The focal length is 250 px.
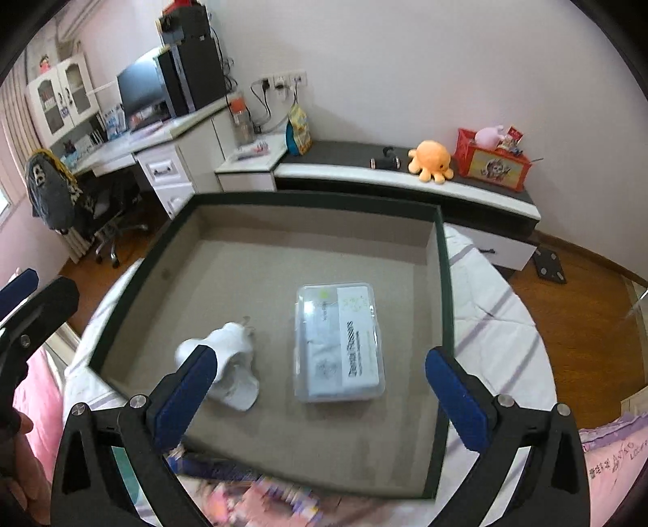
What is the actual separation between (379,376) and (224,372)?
0.323 feet

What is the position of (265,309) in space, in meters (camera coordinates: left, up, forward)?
(0.049, -0.029, 0.223)

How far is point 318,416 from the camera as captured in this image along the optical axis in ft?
0.53

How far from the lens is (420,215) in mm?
220

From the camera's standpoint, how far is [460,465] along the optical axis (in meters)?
0.12

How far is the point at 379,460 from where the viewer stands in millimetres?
137

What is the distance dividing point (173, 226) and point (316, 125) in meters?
1.11

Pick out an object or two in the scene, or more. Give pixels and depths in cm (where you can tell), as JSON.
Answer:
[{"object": "orange plush", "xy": [429, 161], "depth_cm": 81.6}, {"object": "white plug adapter", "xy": [239, 381], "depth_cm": 16.2}, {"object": "clear dental flosser case", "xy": [338, 345]}]

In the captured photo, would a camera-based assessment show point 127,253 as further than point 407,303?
Yes

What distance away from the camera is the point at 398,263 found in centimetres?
24.0

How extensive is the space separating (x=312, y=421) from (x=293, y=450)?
27mm

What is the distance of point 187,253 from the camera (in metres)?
0.27

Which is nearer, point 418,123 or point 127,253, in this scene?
point 418,123

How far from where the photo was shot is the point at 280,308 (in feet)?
0.73

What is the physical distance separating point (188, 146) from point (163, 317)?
910mm

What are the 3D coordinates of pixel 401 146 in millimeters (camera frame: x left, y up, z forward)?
(-402, 647, 1062)

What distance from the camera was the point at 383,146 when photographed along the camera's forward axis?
105.2 centimetres

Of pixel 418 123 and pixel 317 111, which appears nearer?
pixel 418 123
